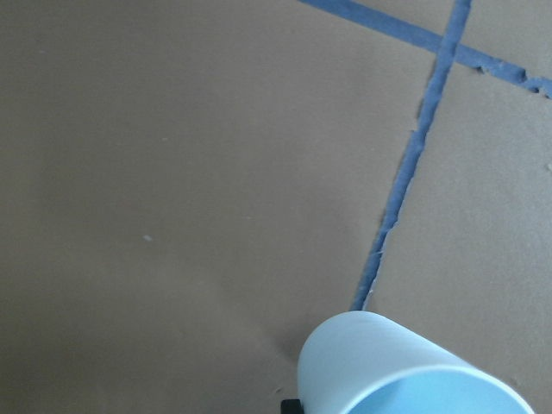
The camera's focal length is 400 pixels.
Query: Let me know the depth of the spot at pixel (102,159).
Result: Roughly 0.202 m.
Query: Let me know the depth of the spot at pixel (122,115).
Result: Roughly 0.201 m.
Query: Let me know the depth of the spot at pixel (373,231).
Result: Roughly 0.219 m.
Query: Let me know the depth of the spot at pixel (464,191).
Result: Roughly 0.224 m.
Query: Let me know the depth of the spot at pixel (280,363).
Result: Roughly 0.219 m.
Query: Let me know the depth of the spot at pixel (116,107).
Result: Roughly 0.201 m.
